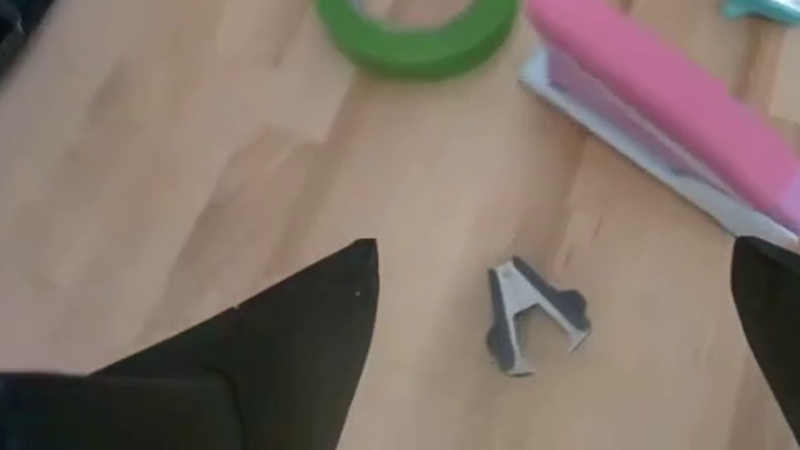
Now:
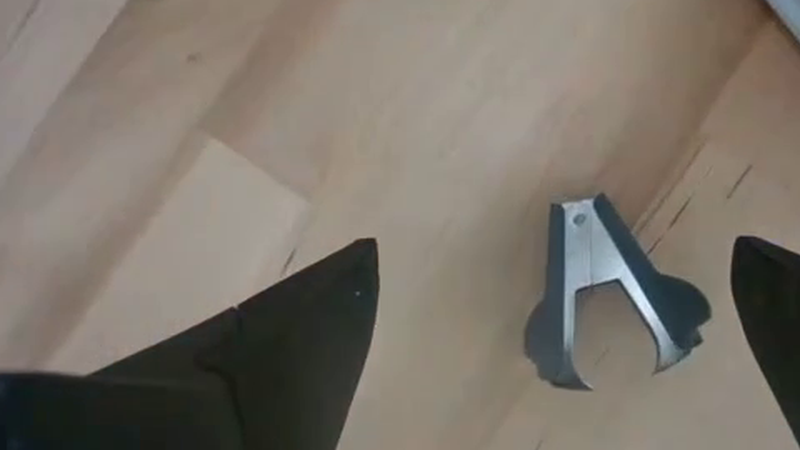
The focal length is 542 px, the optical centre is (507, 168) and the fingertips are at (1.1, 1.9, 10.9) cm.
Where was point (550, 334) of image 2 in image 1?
[500, 340]
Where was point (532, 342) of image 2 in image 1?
[491, 347]
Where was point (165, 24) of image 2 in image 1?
[229, 221]
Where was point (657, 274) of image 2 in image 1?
[557, 292]
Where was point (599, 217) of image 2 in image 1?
[517, 270]
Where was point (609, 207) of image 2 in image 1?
[521, 262]
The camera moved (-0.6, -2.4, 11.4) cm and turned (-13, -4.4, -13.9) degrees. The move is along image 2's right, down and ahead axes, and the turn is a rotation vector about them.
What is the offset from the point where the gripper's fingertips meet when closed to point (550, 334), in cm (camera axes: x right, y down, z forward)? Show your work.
Same point in image 1: (500, 340)
Lens distortion: small
With the camera's turn undone = (500, 340) rotated by (13, 4.4, 13.9) degrees = (516, 211)
Disparity in y = 211 - 334 = -123 px
Pixels from centre = 211 - 168 = 43 px
Depth = (focal length * move down - pixels from centre * move ahead) / disparity = (542 * (-2.4) - 43 * 11.4) / (-123) = (-1300.8 - 490.2) / (-123) = -1791 / (-123) = 14.6 cm
Right of the camera = (x - centre x) * depth / focal length = (550 - 507) * 14.6 / 542 = 1.2 cm
Down from the camera = (y - centre y) * depth / focal length = (334 - 168) * 14.6 / 542 = 4.5 cm
From the fingertips = (right, down, depth) - fingertips = (1.2, 4.5, 14.6) - (1.1, 1.9, 10.9) = (0.1, 2.6, 3.7) cm
Would closing now pinch that exact spot? no
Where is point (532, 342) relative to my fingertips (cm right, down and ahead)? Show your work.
Same point in image 1: (491, 347)
Lens distortion: small
With the camera's turn undone = (491, 347) rotated by (13, 4.4, 13.9) degrees = (506, 215)
Disparity in y = 215 - 342 = -127 px
Pixels from centre = 215 - 168 = 47 px
Depth = (focal length * move down - pixels from centre * move ahead) / disparity = (542 * (-2.4) - 47 * 11.4) / (-127) = (-1300.8 - 535.8) / (-127) = -1836.6 / (-127) = 14.5 cm
Right of the camera = (x - centre x) * depth / focal length = (532 - 507) * 14.5 / 542 = 0.7 cm
Down from the camera = (y - centre y) * depth / focal length = (342 - 168) * 14.5 / 542 = 4.7 cm
From the fingertips = (right, down, depth) - fingertips = (0.7, 4.7, 14.5) - (1.1, 1.9, 10.9) = (-0.4, 2.8, 3.6) cm
Would closing now pinch that exact spot? no
